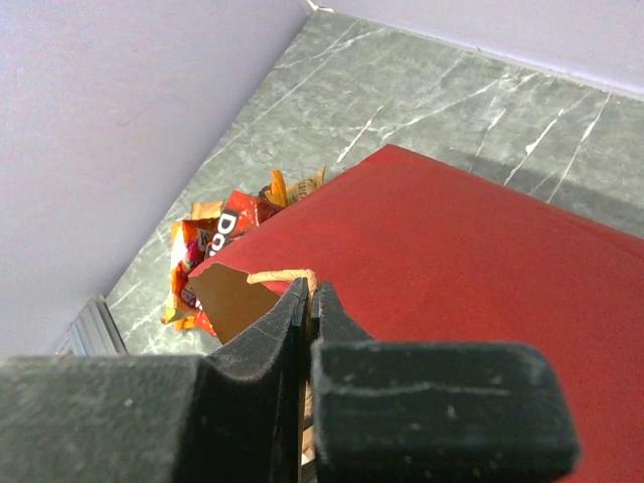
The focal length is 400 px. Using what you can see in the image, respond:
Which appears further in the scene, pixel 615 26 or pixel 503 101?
pixel 503 101

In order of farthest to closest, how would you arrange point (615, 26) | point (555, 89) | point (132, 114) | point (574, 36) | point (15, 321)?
1. point (15, 321)
2. point (132, 114)
3. point (555, 89)
4. point (574, 36)
5. point (615, 26)

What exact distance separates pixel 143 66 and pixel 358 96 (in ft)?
1.17

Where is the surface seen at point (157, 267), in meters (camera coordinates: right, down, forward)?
(-0.319, 0.053, 0.731)

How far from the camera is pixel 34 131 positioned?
597 millimetres

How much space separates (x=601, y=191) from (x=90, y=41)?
70.3 cm

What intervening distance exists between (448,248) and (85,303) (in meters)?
0.81

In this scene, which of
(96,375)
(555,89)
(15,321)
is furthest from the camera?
(15,321)

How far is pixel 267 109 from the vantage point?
2.353 feet

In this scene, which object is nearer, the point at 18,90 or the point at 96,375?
the point at 96,375

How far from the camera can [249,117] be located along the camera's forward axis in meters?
0.74

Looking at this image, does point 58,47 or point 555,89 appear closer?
point 555,89

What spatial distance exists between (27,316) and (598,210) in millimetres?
926

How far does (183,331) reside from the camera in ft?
2.10

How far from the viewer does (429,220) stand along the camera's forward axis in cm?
25.8

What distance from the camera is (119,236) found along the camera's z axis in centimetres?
77.0

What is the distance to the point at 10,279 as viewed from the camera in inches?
26.99

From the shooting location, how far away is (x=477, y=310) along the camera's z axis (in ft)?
0.69

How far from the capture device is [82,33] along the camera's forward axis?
0.57 metres

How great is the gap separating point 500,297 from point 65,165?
69.8 centimetres

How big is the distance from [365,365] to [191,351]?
2.121ft

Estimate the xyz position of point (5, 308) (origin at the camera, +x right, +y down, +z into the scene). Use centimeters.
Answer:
(-58.6, 12.6, 70.7)

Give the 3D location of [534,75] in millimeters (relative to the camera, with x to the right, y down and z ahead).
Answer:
(249, -197, 475)
